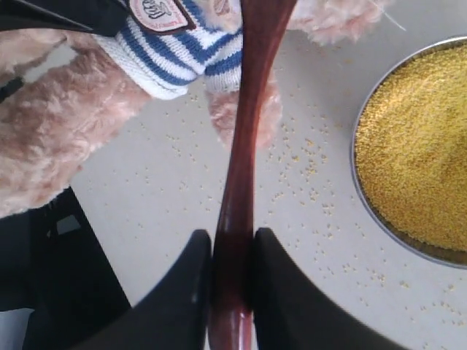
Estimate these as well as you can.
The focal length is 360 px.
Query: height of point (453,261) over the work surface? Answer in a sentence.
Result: Its height is 2.4 inches.
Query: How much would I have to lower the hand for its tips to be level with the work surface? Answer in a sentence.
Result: The drop is 7.5 inches.
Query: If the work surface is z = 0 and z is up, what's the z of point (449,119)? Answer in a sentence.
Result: Its height is 1.6 inches.
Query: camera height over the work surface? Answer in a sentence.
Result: The camera is at 12.1 inches.
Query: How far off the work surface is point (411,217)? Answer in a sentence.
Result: It's 1.8 inches up.
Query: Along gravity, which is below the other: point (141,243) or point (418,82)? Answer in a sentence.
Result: It's point (141,243).
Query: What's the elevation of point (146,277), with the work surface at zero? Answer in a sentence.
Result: It's 0.0 inches up.
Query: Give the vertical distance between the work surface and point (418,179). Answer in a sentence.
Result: Its height is 1.7 inches.
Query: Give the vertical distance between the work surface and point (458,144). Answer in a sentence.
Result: It's 1.4 inches up.
